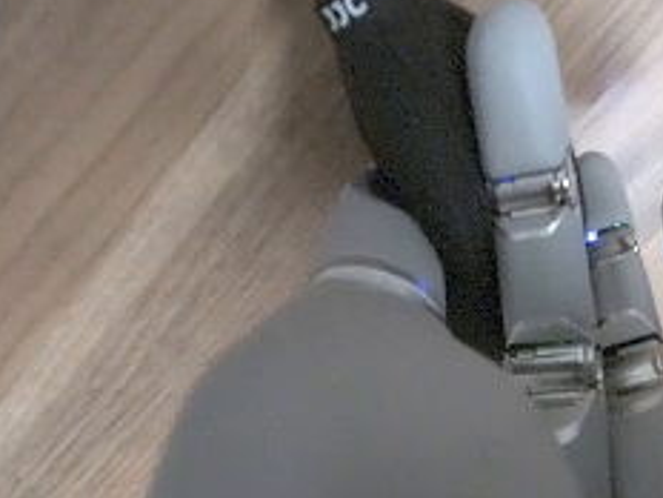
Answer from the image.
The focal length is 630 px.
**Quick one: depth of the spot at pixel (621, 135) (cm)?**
17.8cm.

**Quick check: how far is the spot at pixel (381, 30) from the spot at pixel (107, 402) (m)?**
It's about 0.133m.

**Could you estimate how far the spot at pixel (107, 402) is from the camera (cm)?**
19.9cm or so.

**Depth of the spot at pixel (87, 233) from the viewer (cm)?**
Depth: 16.6cm.

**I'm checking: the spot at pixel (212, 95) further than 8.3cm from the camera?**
Yep

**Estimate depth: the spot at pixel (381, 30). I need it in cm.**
11.4cm or so.

